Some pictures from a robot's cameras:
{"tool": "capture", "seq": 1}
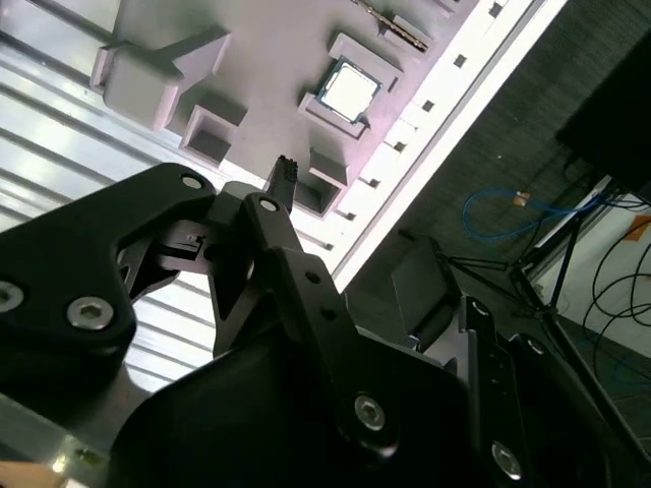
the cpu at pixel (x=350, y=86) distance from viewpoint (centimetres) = 30
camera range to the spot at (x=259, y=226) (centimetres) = 10
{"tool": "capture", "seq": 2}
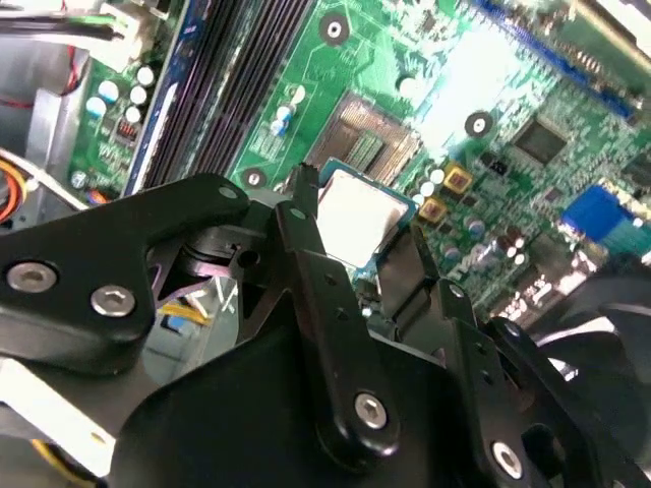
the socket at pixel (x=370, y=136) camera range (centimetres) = 18
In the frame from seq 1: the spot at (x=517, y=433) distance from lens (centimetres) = 8
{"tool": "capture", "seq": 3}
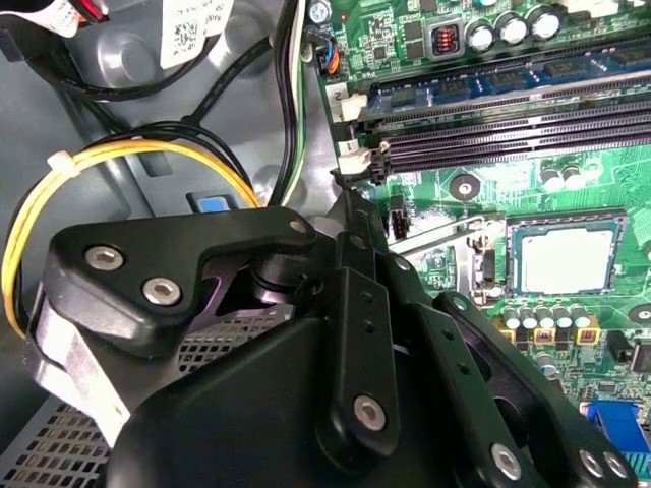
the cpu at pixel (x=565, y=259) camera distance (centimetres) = 16
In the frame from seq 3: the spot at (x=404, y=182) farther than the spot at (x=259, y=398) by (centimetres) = 10
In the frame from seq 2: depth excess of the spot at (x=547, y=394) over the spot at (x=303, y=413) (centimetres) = 3
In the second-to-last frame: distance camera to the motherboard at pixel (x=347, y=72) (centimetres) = 17
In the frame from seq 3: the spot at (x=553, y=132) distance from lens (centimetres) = 14
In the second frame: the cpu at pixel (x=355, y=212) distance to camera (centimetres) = 15
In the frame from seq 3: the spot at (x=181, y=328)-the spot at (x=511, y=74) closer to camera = spot at (x=181, y=328)
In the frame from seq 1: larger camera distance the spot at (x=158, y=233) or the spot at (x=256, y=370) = spot at (x=158, y=233)
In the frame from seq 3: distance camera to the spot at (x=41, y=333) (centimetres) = 8
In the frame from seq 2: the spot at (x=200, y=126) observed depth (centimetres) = 18
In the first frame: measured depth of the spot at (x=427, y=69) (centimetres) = 31
